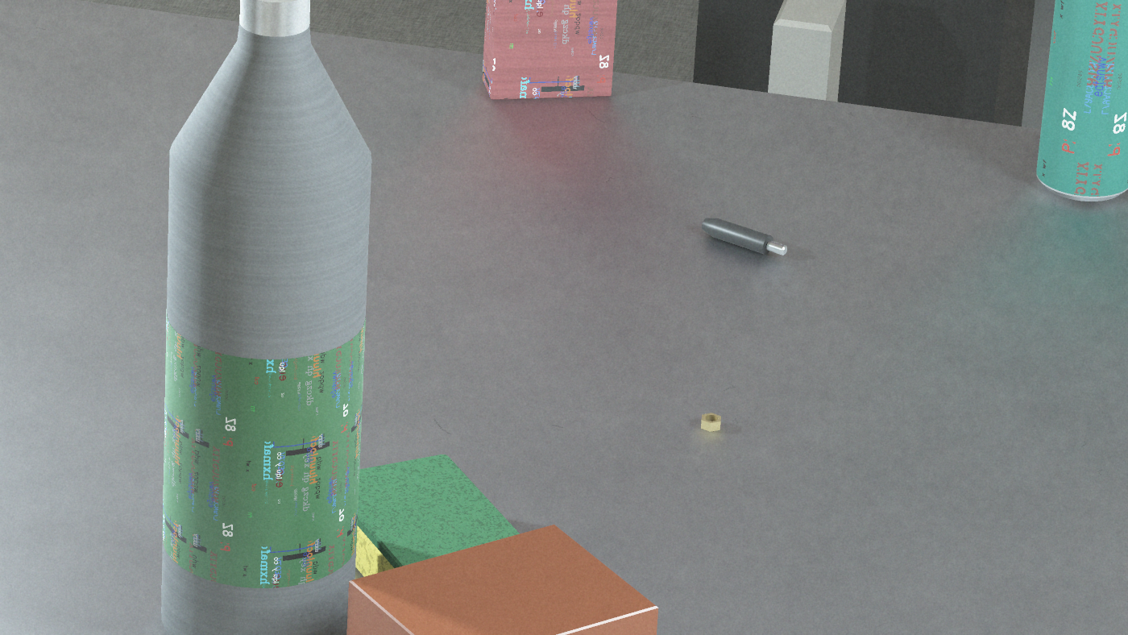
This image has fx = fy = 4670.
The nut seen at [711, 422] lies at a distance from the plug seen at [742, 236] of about 0.21 m.
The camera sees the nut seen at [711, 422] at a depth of 2.32 m.
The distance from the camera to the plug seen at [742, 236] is 2.51 m.
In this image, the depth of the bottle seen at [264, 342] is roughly 2.03 m.
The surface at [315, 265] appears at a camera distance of 2.02 m.
